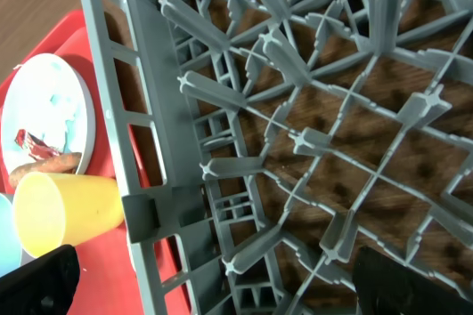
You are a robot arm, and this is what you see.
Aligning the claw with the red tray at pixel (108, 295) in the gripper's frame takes 12.2 cm to the left and 20.9 cm down.
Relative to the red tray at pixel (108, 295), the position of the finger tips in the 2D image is higher.
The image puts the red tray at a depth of 32.4 cm.
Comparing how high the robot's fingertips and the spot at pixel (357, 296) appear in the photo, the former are higher.
